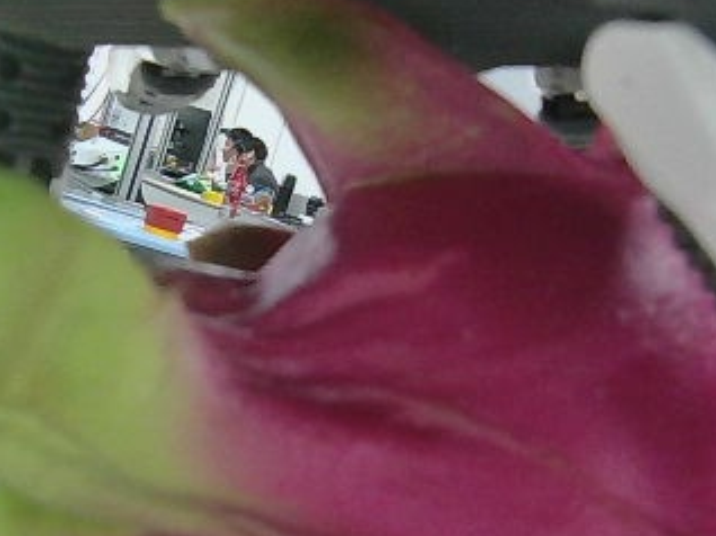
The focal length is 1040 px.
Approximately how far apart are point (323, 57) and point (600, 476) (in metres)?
0.05

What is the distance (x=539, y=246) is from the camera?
0.345ft

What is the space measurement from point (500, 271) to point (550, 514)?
0.078 ft

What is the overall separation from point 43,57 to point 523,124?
53 mm

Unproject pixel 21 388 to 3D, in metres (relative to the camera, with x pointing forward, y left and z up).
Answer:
(0.095, 0.032, -0.011)

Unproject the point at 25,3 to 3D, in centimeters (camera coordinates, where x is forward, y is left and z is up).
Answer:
(9.9, 3.2, 2.6)

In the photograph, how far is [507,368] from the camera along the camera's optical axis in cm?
10.1

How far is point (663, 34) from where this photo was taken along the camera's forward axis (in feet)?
0.27

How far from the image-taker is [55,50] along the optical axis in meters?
0.11

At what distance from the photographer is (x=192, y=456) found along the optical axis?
0.10 meters

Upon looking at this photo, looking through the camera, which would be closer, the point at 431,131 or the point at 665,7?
the point at 665,7

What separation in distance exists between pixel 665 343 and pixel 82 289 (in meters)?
0.06

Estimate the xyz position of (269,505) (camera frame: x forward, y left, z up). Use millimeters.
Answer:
(100, 9, -23)

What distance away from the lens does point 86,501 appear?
10.0 cm

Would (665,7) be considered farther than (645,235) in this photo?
No

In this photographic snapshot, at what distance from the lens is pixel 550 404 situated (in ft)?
0.33

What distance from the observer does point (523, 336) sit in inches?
4.02

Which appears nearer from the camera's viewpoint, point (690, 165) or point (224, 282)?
point (690, 165)

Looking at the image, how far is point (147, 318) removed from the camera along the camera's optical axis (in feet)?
0.34

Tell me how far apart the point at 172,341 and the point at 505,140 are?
39mm

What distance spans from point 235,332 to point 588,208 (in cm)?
3.8
